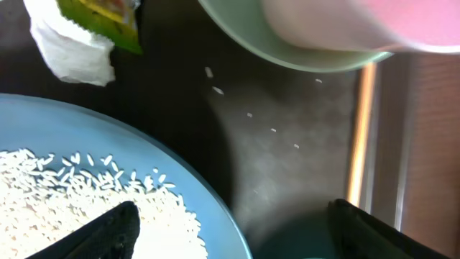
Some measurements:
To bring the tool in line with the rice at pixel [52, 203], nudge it left.
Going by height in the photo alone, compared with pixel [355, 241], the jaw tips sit higher.
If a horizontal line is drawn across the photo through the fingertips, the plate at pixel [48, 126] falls above it.
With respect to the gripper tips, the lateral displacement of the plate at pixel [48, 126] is 3.7 in to the left.
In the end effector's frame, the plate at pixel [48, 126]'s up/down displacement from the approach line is 0.9 in up.
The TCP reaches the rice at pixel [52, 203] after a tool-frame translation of 4.1 in to the left, 1.0 in down and 1.2 in forward.
